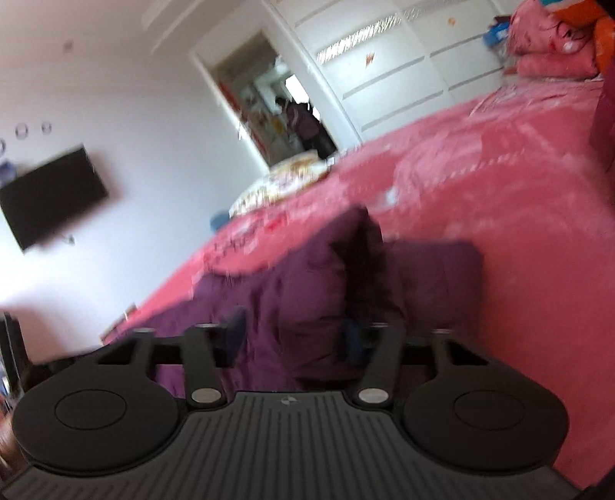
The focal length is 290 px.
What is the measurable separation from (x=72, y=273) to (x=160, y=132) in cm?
133.2

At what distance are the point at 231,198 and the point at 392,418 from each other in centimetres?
249.6

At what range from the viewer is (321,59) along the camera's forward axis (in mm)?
1723

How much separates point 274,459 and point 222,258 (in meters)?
0.72

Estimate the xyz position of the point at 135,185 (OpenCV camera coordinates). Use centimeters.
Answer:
(-117.2, -47.9, 166.5)

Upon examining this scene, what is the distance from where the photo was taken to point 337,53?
166.2 centimetres

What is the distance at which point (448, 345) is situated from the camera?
80mm

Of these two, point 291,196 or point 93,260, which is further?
point 93,260

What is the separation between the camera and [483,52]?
4.261ft

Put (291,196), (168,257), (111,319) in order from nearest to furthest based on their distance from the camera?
(291,196), (111,319), (168,257)

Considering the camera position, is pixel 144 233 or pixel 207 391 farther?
pixel 144 233

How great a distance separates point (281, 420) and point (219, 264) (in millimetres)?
670

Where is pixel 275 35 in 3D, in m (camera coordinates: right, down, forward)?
(-0.278, -1.950, 1.990)

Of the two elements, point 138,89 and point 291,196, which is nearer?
point 291,196

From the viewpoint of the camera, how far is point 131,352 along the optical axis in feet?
0.25

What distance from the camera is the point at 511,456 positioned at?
0.110 ft

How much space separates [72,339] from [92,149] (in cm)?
121.8

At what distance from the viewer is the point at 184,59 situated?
2336 millimetres

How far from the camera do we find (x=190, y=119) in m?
2.24

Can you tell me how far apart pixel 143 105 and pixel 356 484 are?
8.493ft

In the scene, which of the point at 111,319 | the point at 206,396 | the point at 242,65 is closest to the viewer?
the point at 206,396

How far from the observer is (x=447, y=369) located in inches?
2.56

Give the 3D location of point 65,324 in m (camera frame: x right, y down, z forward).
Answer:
(-1.254, 0.362, 1.064)
